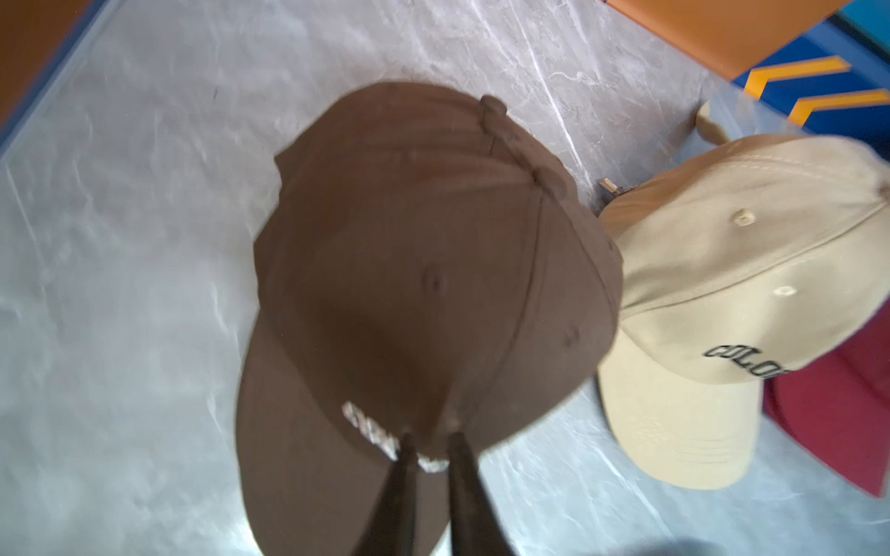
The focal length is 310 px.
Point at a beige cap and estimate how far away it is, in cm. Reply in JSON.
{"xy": [749, 236], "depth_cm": 18.2}
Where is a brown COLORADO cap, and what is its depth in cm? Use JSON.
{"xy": [440, 267], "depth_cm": 10.7}
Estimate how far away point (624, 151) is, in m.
0.316
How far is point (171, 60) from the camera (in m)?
0.219
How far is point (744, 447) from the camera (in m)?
0.267
